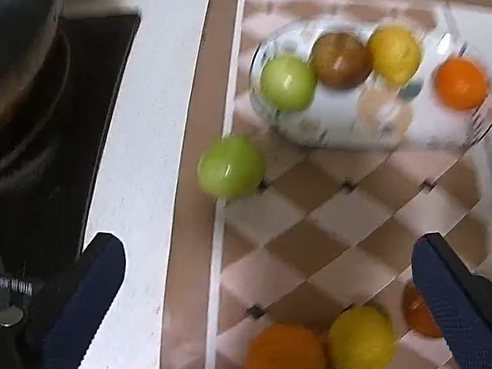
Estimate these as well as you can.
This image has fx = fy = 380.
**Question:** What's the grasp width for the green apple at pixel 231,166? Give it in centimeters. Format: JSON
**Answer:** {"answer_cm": 5.6}

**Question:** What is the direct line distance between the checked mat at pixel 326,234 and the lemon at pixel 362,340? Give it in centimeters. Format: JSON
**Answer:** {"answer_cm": 11.1}

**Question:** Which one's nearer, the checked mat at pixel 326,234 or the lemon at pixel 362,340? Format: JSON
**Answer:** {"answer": "lemon"}

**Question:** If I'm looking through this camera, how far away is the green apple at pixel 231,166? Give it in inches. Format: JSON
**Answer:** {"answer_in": 12.7}

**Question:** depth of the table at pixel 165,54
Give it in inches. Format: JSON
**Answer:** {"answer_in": 17.7}

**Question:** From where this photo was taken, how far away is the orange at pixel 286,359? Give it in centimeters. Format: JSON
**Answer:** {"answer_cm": 24.5}

